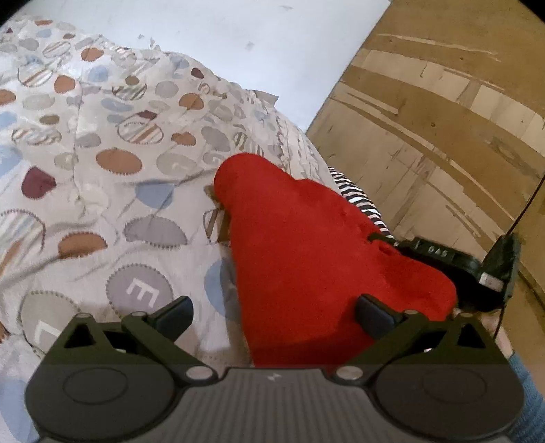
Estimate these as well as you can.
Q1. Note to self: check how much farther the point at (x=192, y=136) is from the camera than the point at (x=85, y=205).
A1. 8.6 in.

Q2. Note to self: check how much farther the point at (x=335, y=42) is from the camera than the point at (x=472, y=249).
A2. 26.2 in.

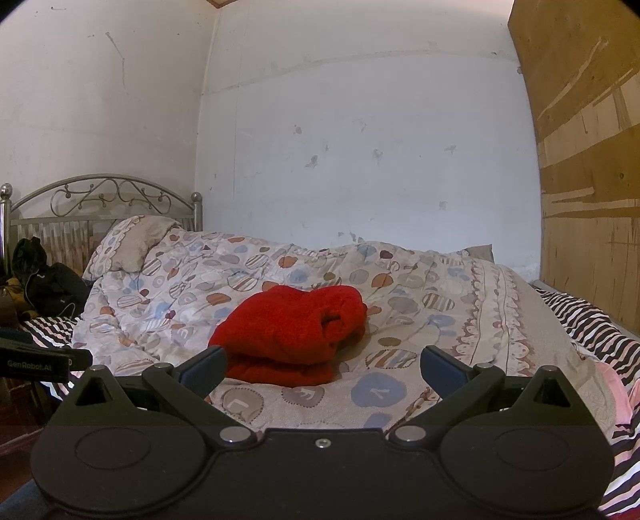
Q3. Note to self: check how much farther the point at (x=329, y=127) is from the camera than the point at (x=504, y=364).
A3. 53.9 in.

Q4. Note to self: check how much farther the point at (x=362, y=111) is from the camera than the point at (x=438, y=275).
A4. 32.5 in.

